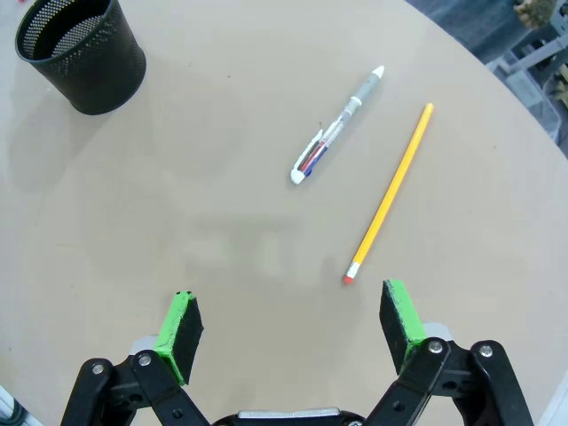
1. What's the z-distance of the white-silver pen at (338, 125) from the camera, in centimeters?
Maybe 25.7cm.
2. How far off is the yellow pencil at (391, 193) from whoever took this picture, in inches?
Roughly 10.3in.
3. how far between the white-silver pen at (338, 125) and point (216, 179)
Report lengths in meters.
That's roughly 0.109m.
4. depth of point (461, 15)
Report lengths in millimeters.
It's 700mm away.
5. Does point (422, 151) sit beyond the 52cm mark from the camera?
No
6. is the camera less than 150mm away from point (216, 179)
No
